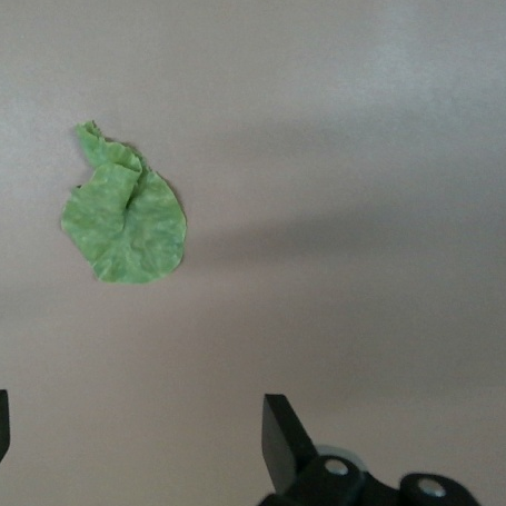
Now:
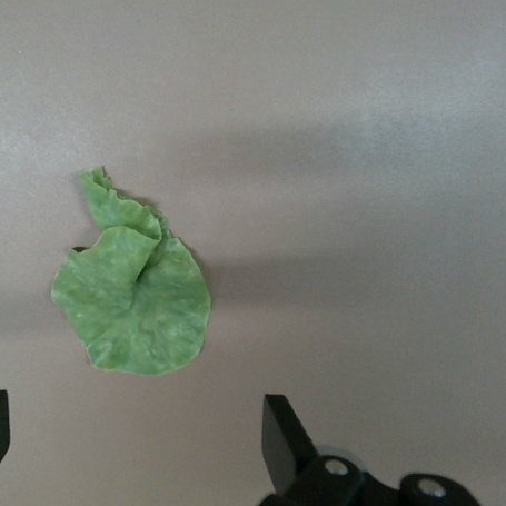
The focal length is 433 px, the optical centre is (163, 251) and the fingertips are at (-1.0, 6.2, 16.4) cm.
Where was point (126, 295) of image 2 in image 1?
[118, 219]
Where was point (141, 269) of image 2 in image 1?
[129, 198]
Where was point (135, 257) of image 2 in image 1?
[122, 187]
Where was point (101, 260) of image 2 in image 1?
[97, 192]
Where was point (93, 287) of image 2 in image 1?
[93, 216]
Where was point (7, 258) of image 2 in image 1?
[24, 199]
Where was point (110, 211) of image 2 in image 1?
[101, 154]
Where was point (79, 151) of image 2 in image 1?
[74, 110]
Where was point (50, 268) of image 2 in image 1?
[59, 204]
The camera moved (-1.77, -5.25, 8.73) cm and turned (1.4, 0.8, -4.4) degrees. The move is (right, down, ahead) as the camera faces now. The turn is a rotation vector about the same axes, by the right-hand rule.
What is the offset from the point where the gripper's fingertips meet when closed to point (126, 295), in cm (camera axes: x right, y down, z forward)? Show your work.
In image 1: (118, 219)
Lens distortion: small
Corrected for the turn = (118, 219) rotated by (-1.4, -0.8, 4.4) degrees = (114, 226)
Shift in y = 226 - 295 = -69 px
Pixels from centre = 226 - 251 = -25 px
Depth = (focal length * move down - pixels from centre * move ahead) / shift = (433 * (-5.25) - (-25) * 8.73) / (-69) = (-2273.25 - (-218.25)) / (-69) = -2055 / (-69) = 29.8 cm
Right of the camera = (x - centre x) * depth / focal length = (126 - 163) * 29.8 / 433 = -2.5 cm
Down from the camera = (y - centre y) * depth / focal length = (295 - 251) * 29.8 / 433 = 3.0 cm
From the fingertips = (right, down, depth) - fingertips = (-2.5, 3.0, 29.8) - (-1.0, 6.2, 16.4) = (-1.5, -3.2, 13.4) cm
Between the fingers? no
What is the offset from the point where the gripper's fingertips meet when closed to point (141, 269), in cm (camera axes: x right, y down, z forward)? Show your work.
In image 1: (129, 198)
Lens distortion: small
Corrected for the turn = (129, 198) rotated by (-1.4, -0.8, 4.4) degrees = (127, 206)
Shift in y = 206 - 269 = -63 px
Pixels from centre = 206 - 251 = -45 px
Depth = (focal length * move down - pixels from centre * move ahead) / shift = (433 * (-5.25) - (-45) * 8.73) / (-63) = (-2273.25 - (-392.85)) / (-63) = -1880.4 / (-63) = 29.8 cm
Right of the camera = (x - centre x) * depth / focal length = (141 - 163) * 29.8 / 433 = -1.5 cm
Down from the camera = (y - centre y) * depth / focal length = (269 - 251) * 29.8 / 433 = 1.2 cm
From the fingertips = (right, down, depth) - fingertips = (-1.5, 1.2, 29.8) - (-1.0, 6.2, 16.4) = (-0.5, -5.0, 13.4) cm
Between the fingers? no
